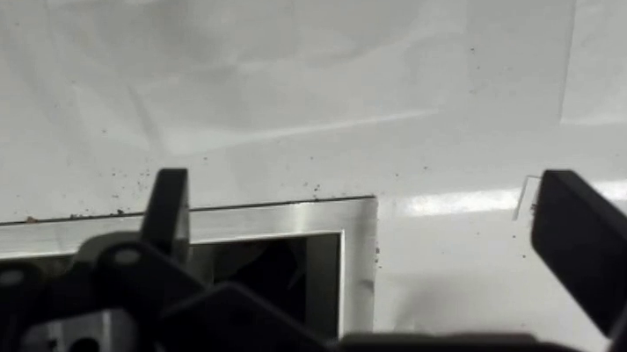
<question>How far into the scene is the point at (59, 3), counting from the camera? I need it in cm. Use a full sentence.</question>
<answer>The point at (59, 3) appears at a camera distance of 25cm.</answer>
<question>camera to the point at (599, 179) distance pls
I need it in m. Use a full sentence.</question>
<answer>From the viewpoint of this photo, the point at (599, 179) is 0.33m away.</answer>
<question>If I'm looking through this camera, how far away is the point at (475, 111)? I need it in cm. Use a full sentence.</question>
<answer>Measured from the camera, the point at (475, 111) is 31cm away.</answer>
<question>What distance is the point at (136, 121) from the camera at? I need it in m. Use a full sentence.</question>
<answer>In this image, the depth of the point at (136, 121) is roughly 0.28m.</answer>
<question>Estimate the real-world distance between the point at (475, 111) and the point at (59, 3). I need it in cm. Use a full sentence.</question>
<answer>The vector from the point at (475, 111) to the point at (59, 3) has a length of 19cm.</answer>
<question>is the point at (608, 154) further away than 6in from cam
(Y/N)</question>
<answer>Y</answer>
